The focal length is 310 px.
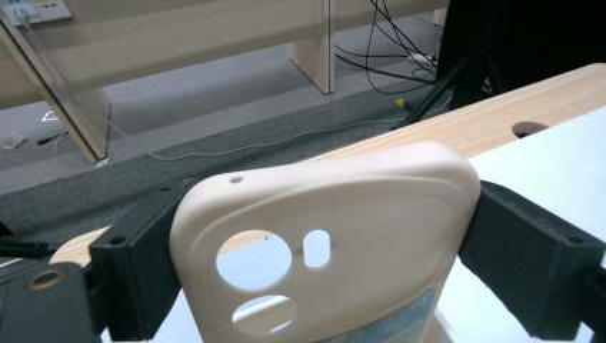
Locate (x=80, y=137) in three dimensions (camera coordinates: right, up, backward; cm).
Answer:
(-97.6, 15.1, -135.5)

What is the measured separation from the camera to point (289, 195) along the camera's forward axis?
7.4 centimetres

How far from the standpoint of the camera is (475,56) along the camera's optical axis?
1.262 m

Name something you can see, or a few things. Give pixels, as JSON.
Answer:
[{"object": "wall socket", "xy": [36, 12]}]

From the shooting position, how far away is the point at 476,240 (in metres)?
0.089

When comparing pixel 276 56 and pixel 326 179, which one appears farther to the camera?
pixel 276 56

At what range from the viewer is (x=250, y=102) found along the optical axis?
1.748m

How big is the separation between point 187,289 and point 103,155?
165.7 cm

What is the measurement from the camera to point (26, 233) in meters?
1.176

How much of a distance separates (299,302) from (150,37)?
1438mm

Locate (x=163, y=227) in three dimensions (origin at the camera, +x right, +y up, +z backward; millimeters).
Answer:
(-34, -14, -75)

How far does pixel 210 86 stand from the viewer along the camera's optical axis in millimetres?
1921

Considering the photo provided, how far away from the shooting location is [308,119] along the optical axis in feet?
5.203

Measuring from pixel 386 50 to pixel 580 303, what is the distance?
2.219 meters

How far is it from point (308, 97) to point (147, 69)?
808 mm

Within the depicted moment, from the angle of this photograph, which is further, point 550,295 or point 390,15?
point 390,15

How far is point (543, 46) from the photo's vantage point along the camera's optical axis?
1.077m

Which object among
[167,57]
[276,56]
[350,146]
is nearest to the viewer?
[350,146]
